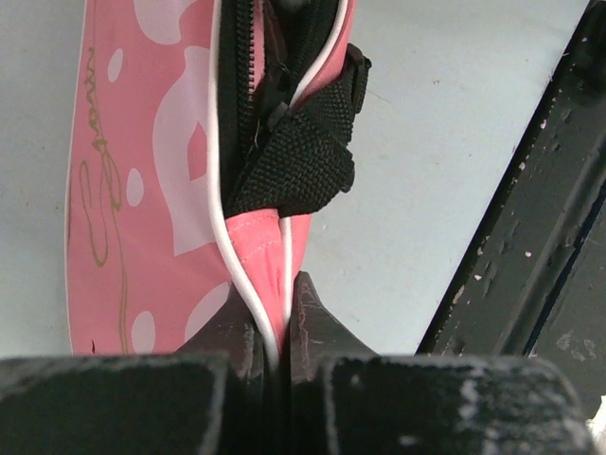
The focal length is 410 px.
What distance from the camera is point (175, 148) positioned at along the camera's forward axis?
0.167m

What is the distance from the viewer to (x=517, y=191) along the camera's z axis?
28.7 centimetres

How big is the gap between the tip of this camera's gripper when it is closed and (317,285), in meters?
0.136

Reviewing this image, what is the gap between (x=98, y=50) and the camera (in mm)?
224

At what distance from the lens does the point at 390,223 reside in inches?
11.25

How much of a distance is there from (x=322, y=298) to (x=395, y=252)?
60 mm

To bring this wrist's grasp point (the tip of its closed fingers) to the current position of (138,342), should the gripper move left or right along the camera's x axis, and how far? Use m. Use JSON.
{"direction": "left", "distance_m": 0.071}

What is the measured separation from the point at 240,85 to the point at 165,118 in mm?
90

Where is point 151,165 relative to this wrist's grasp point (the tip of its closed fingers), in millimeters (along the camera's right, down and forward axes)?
(-61, -46, 33)

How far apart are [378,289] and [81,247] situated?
0.197m

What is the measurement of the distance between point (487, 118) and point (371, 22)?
0.107m

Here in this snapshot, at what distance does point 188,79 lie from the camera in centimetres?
16.0

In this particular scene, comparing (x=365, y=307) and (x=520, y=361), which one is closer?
(x=520, y=361)

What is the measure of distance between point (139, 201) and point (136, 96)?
0.050 meters

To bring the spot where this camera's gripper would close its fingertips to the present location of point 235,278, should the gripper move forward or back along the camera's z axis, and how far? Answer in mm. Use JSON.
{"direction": "back", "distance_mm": 58}

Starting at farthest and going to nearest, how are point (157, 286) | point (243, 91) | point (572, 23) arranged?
point (572, 23)
point (157, 286)
point (243, 91)

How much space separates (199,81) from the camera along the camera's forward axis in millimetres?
155

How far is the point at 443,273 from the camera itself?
0.285 m

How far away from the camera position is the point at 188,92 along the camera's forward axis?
0.160m

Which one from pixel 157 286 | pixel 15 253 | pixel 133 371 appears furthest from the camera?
pixel 15 253

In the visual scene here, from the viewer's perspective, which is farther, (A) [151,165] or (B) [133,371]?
(A) [151,165]

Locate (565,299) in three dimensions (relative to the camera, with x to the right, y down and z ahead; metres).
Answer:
(0.179, 0.049, 0.282)

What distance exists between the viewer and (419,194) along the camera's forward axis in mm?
287

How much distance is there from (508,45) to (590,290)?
18.0 cm

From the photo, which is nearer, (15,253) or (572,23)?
(15,253)

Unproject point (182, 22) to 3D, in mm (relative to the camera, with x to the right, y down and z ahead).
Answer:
(-49, -83, 162)

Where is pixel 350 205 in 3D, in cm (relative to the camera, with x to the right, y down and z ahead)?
(3.3, -1.5, 28.5)
